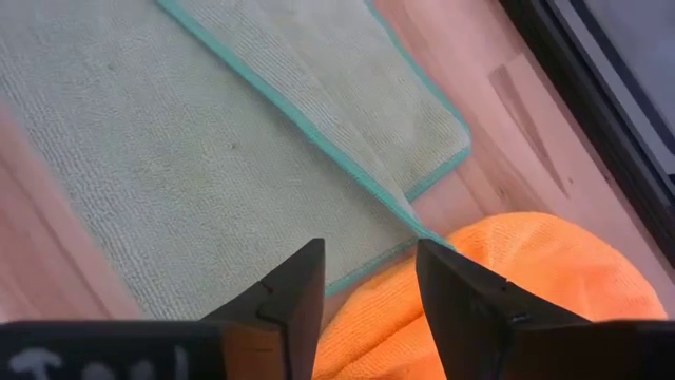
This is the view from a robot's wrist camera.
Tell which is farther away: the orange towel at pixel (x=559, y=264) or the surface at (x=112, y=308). orange towel at pixel (x=559, y=264)
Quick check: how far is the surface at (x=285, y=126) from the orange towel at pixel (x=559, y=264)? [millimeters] 193
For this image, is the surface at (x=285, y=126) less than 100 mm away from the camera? no
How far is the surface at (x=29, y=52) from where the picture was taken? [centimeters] 17.8
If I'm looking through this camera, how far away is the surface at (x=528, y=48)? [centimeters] 25.7
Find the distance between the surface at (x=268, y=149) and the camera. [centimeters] 20.0
